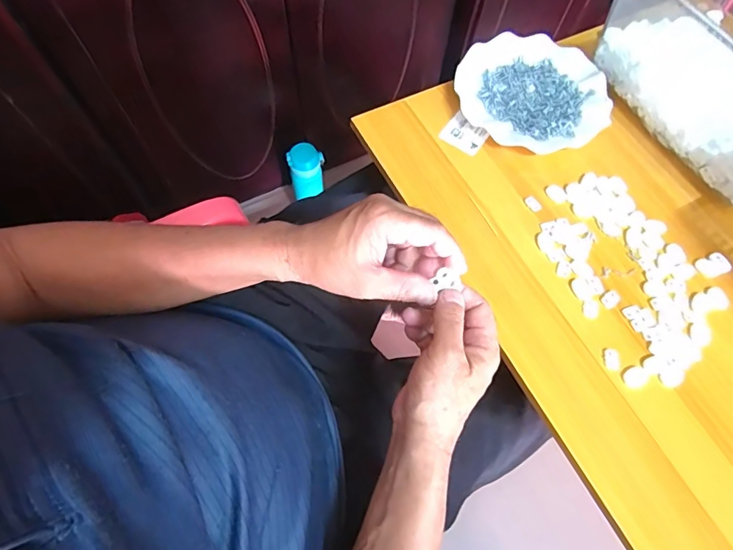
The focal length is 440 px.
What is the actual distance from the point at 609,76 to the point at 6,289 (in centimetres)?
65.9

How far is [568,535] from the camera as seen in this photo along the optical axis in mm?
1001

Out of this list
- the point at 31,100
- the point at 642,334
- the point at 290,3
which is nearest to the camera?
the point at 642,334

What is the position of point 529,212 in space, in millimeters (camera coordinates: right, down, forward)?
(182, -69, 488)

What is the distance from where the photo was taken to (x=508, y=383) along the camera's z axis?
0.486 metres

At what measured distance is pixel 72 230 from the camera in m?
0.342

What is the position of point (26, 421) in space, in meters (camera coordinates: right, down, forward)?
(-0.158, 0.068, 0.203)

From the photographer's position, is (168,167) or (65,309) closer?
(65,309)

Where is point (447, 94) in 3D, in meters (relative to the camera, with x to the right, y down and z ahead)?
(0.102, -0.228, 0.553)

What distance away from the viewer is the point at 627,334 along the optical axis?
0.433m

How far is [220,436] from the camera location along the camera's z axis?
0.922 ft

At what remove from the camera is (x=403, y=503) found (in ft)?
1.006

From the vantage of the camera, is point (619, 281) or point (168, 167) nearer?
point (619, 281)

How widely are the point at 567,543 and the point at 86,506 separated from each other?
110.6 centimetres

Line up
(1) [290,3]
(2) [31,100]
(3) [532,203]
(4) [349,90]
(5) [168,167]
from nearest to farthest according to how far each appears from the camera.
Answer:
(3) [532,203] → (2) [31,100] → (1) [290,3] → (5) [168,167] → (4) [349,90]

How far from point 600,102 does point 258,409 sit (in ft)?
1.721

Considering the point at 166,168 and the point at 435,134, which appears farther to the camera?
the point at 166,168

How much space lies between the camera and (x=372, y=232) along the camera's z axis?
12.87 inches

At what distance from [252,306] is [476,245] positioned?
0.833 ft

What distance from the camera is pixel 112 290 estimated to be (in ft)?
1.141

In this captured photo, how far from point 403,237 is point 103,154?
0.606m

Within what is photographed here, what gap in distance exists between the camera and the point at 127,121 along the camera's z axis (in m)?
0.689

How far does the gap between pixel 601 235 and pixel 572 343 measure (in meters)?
0.131
